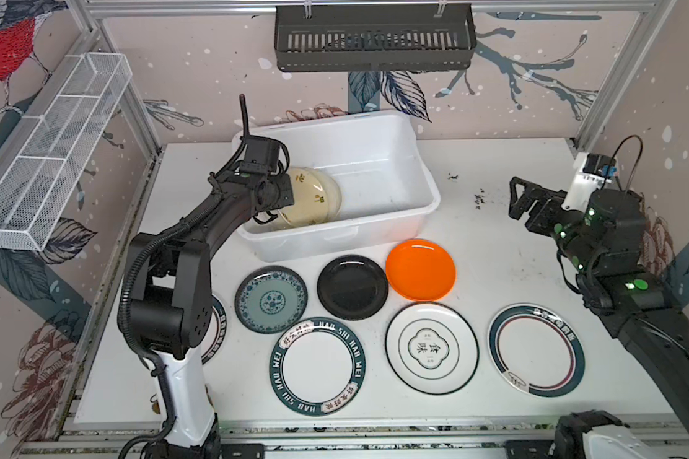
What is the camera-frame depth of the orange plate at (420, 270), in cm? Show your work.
True size ≈ 15.5 cm
Edge pixels: (394, 244), (445, 295)
Size in the image = √((445 - 394)² + (295 - 244)²) = 72 px
Focal length ≈ 450 px
Distance from the camera = focal length · true size / size in the image = 450 · 15.5 / 72 = 96.9 cm
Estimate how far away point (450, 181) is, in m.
1.17
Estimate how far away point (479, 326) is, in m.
0.90
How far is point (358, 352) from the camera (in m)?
0.86
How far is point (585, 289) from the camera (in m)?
0.58
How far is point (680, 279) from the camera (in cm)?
92.3
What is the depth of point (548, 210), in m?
0.68
